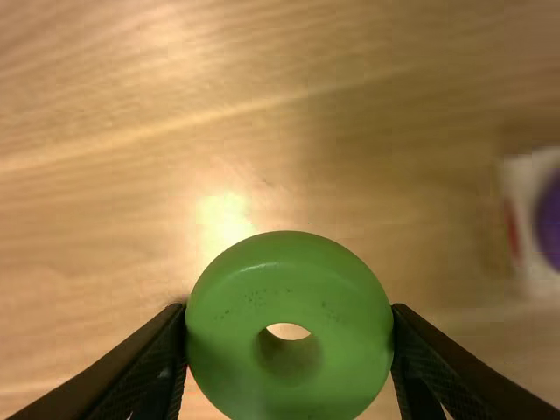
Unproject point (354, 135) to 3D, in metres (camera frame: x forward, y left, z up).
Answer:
(0.204, -0.043, 0.044)

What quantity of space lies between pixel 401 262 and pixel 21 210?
0.839ft

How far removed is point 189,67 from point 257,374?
0.179 meters

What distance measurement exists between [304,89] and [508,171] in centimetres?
12.3

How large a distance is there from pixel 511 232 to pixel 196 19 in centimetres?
22.6

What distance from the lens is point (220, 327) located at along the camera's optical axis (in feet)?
0.254

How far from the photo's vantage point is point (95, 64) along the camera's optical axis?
20.4 centimetres

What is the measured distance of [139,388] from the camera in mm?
65

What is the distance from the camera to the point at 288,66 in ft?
0.647

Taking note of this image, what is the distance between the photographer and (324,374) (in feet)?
0.258

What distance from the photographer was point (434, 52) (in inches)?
7.49

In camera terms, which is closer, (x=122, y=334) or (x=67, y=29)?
(x=67, y=29)

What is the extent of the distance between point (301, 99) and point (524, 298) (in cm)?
19.1

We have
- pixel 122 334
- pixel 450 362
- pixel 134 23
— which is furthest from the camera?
pixel 122 334

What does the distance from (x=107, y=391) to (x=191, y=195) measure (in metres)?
0.170

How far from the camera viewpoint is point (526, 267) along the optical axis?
0.204 meters

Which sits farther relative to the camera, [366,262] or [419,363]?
[366,262]

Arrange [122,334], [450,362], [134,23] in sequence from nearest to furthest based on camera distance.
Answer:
[450,362]
[134,23]
[122,334]

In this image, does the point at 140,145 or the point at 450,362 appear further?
the point at 140,145

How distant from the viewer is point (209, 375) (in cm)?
8.2

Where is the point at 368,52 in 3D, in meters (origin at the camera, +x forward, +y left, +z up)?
(0.193, -0.049, 0.088)

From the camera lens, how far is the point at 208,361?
81 mm

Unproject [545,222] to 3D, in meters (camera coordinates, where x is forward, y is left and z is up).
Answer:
(0.177, -0.137, -0.008)
